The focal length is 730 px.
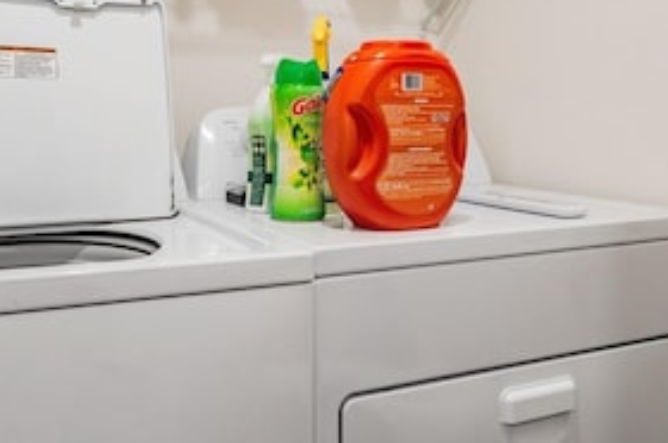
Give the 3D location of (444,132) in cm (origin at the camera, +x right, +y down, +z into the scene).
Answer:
(20, -16, 132)

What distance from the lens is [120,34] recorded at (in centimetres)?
147

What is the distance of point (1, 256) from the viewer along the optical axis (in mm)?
1317

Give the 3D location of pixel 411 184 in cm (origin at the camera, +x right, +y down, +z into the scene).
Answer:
(13, -7, 127)

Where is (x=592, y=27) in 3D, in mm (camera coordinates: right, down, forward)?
(604, -461, 1712)

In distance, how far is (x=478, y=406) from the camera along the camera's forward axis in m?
1.27

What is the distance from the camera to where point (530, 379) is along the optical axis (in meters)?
1.32

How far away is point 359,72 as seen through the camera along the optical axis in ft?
4.15

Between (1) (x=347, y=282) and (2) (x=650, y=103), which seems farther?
(2) (x=650, y=103)

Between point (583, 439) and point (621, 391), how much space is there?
0.12 meters

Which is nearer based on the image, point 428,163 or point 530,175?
point 428,163

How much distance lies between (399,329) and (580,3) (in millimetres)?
1012

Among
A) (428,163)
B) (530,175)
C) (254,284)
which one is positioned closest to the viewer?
(254,284)

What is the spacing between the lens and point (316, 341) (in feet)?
3.61

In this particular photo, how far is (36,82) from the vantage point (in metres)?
1.39

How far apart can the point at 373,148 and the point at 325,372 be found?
0.38 metres

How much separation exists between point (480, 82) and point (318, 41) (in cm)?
72

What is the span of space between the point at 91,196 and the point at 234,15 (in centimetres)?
73

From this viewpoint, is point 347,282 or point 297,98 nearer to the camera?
point 347,282

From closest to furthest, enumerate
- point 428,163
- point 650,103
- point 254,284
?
point 254,284 → point 428,163 → point 650,103

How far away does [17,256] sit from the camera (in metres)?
1.34

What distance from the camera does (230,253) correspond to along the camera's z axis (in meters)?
1.07

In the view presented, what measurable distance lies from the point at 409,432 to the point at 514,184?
971 mm
